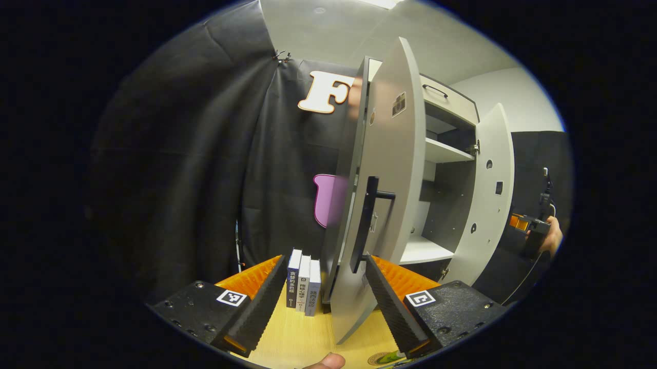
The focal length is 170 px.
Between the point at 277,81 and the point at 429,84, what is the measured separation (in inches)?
24.66

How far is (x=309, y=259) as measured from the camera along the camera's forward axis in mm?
439

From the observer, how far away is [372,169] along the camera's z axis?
230 mm

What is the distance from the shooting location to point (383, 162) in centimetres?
18.9

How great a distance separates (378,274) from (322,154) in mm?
563

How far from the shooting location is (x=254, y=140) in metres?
0.569

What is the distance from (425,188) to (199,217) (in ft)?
2.525

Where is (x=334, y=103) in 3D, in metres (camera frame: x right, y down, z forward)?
(0.026, -0.393, 0.595)

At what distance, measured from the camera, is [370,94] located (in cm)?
29.6

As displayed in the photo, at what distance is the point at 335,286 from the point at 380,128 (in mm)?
367

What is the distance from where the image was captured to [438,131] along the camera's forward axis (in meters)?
0.485

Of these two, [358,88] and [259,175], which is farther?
[259,175]

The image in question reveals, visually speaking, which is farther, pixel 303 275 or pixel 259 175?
pixel 259 175

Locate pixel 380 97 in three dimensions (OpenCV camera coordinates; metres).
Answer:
(0.087, -0.172, 0.226)

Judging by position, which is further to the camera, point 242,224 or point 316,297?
point 242,224

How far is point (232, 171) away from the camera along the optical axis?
1.614ft

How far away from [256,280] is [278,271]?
25 millimetres

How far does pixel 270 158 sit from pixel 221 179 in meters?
0.213

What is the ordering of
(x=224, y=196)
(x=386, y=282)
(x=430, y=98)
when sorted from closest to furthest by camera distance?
(x=386, y=282)
(x=430, y=98)
(x=224, y=196)

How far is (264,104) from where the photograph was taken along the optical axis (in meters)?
0.567

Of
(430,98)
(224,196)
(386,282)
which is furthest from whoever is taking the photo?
(224,196)

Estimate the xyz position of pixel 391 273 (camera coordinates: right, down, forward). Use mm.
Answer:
(47, 72, 100)

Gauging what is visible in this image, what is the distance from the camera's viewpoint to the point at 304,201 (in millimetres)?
630
